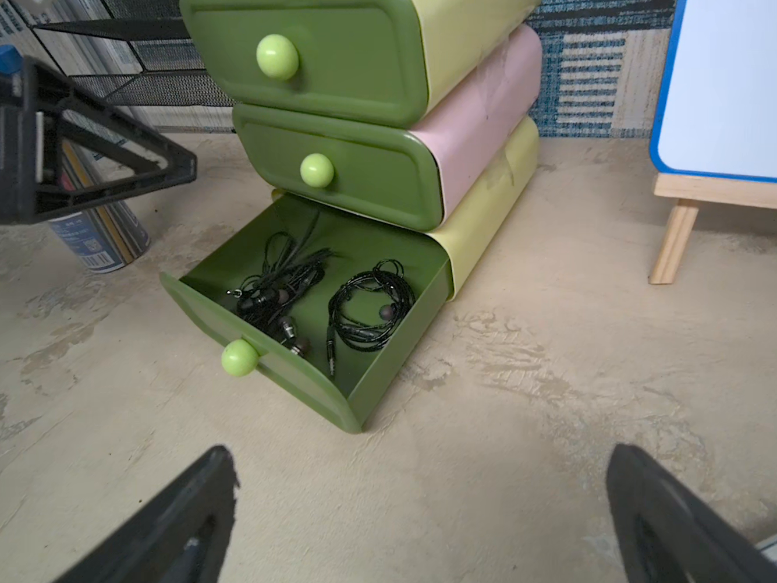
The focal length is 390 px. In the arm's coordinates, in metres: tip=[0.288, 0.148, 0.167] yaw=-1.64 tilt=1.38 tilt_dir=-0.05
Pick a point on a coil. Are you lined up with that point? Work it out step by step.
Coil: at (369, 307)
Spot straight below the gripper: below the picture
Offset right in the picture ≈ -0.069 m
Offset up in the picture ≈ 0.200 m
Picture right, in the arm's axes = (cos(yaw), sin(yaw)) = (cos(-1.64), sin(-1.64)) = (-0.069, -0.998)
Picture up, in the arm's axes = (-sin(yaw), cos(yaw)) = (0.998, -0.069)
Move = offset right · picture right + offset up · picture up = -0.069 · (-0.069, -0.998) + 0.200 · (0.998, -0.069) = (0.204, 0.055) m
Target = tip + move = (0.288, 0.148) + (0.204, 0.055) = (0.492, 0.203) m
Length of the move = √(0.204² + 0.055²) = 0.211 m
Lined up (within 0.02 m)? 0.211 ≥ 0.02, so no
